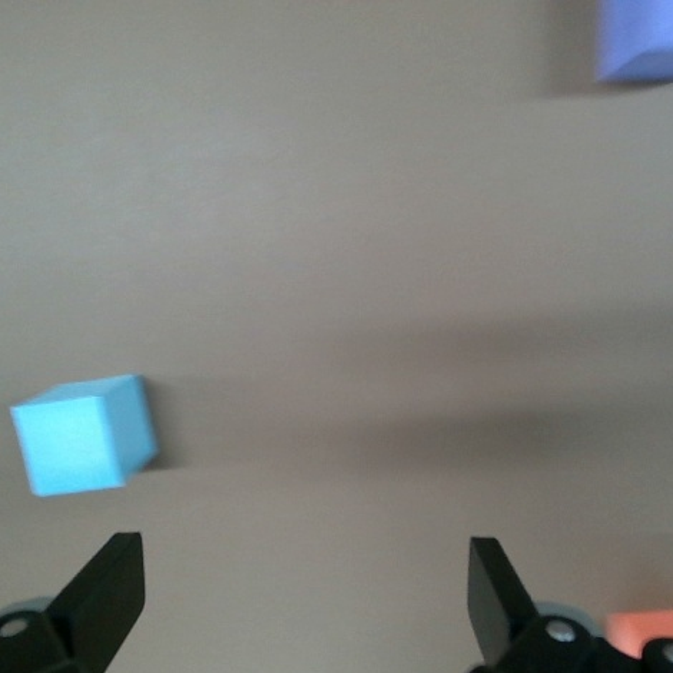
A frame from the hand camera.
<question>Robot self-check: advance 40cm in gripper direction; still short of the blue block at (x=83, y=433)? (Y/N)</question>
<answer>N</answer>
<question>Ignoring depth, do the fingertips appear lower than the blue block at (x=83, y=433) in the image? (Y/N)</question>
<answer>Y</answer>
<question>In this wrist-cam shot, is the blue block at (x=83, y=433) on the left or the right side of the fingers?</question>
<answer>left</answer>
